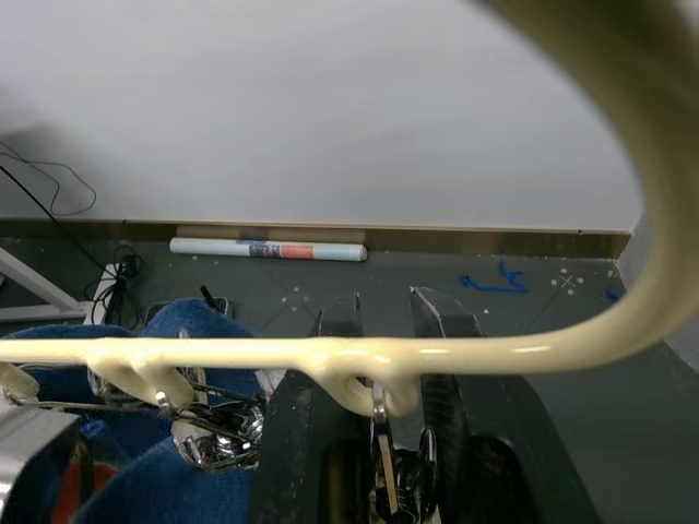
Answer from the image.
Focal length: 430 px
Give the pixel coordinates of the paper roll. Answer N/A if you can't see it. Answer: (x=267, y=249)
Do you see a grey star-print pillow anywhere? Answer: no
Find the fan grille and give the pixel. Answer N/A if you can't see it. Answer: N/A
